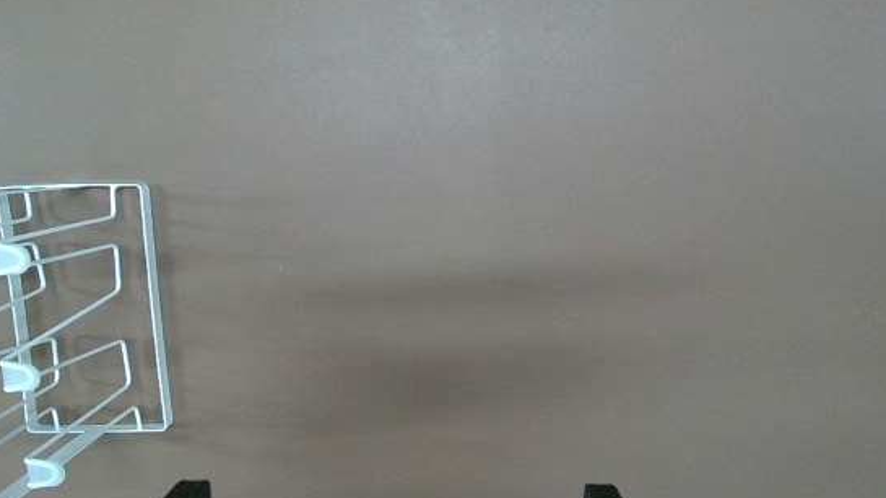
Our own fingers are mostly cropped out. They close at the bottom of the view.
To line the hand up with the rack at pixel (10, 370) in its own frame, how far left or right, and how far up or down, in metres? Go 0.275 m to the left and 0.035 m down.
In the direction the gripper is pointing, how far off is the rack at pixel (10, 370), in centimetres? Something like 24.6 cm.
